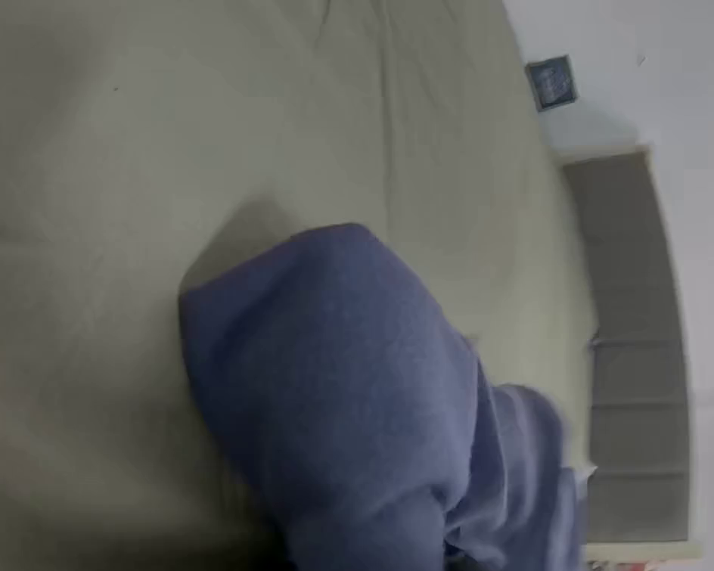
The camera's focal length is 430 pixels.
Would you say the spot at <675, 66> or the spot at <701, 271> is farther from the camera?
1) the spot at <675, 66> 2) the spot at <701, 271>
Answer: 2)
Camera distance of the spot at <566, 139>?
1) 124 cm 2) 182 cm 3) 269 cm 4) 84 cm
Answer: 1)
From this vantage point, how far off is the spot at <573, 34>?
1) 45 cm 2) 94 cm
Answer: 2)
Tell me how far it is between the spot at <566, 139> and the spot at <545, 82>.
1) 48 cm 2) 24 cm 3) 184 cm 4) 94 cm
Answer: 2)
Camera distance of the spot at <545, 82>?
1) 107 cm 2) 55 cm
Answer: 1)
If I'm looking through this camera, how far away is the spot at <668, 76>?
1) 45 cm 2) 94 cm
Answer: 2)
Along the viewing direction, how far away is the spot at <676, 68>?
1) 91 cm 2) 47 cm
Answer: 1)
